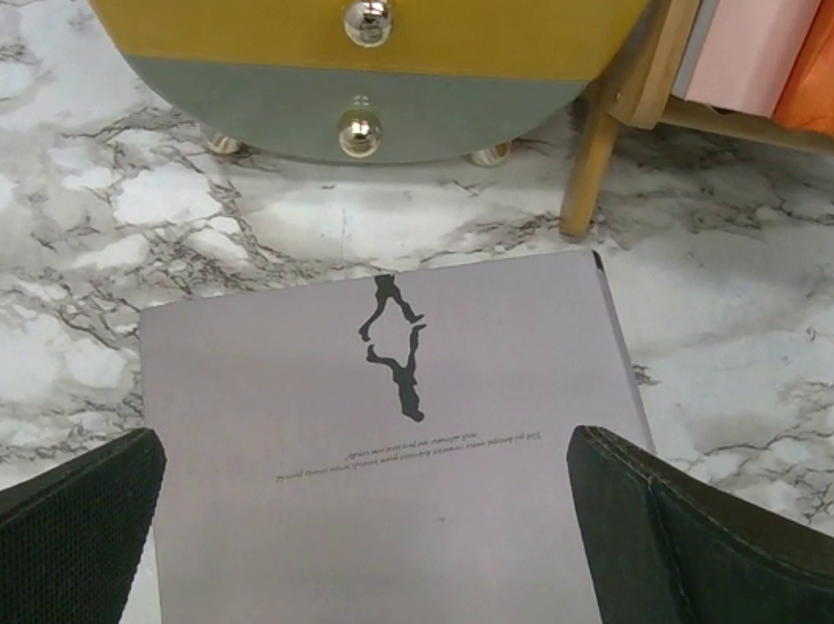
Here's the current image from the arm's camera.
Question: If this photo were printed on thin paper and viewed from the printed side, on which side would the pink book at pixel (739, 35) be: right or left?
Answer: right

Question: Reading the image from its right edge, does the pink book at pixel (739, 35) come later than the grey book at pixel (370, 404)?
Answer: no

Question: If a scanner read this picture from top to bottom, which of the grey book at pixel (370, 404) or the pink book at pixel (739, 35) would get scanned first?
Answer: the pink book

